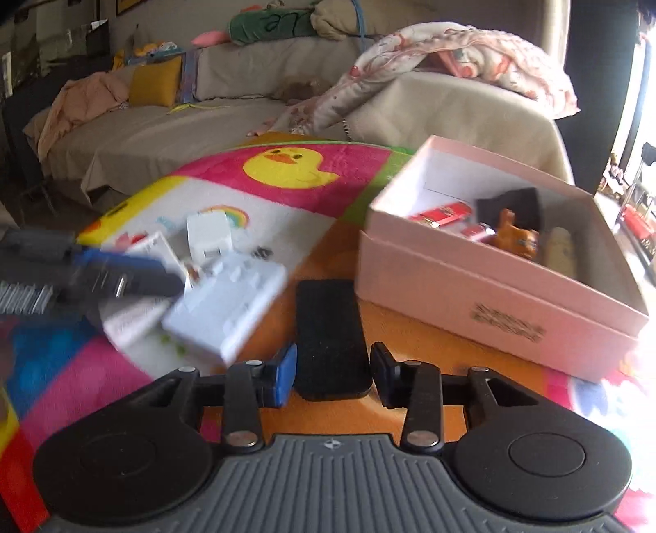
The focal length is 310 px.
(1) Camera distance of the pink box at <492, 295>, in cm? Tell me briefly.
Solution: I'd say 15.4 cm.
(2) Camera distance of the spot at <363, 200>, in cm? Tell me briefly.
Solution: I'd say 30.5 cm.
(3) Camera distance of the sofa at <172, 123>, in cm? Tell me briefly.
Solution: I'd say 80.9 cm.
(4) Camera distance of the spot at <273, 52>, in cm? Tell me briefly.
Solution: I'd say 94.9 cm.
